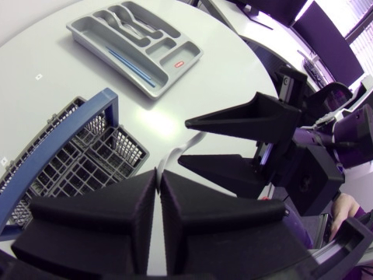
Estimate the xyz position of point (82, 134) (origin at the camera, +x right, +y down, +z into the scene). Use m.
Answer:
(-0.145, -0.005, 0.215)

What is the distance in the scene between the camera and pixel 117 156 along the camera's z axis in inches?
9.01

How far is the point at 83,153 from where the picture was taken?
207mm

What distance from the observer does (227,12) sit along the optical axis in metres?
0.891

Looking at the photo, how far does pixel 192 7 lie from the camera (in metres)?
0.730

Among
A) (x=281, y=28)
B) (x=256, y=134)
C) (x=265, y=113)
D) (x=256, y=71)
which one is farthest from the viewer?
(x=281, y=28)

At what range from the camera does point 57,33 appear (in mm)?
371

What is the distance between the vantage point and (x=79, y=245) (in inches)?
1.30

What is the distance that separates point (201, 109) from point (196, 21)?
1.615 ft

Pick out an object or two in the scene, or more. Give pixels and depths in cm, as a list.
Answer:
- drawer organizer (165, 78): 43.5 cm

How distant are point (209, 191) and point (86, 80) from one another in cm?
42.9

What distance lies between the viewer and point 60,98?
324mm

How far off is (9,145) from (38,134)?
178 millimetres

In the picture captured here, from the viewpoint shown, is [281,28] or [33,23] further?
[281,28]

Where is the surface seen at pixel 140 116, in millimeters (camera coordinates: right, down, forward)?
(-107, -55, 397)

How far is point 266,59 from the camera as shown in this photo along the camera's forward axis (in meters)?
1.479

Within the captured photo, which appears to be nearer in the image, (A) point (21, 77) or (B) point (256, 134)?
(B) point (256, 134)

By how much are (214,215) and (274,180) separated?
145 millimetres
